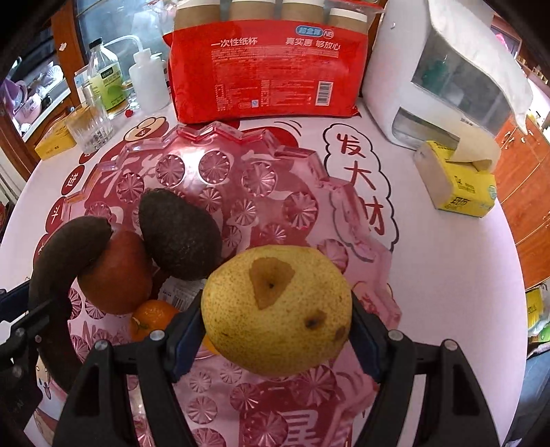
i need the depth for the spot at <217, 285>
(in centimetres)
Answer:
8.9 cm
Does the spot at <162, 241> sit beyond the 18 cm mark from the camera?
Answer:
no
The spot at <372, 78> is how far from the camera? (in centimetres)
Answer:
25.0 cm
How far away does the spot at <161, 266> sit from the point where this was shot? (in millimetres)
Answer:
138 mm
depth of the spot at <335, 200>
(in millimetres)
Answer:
139 mm
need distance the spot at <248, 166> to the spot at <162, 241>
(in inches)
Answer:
3.6 in
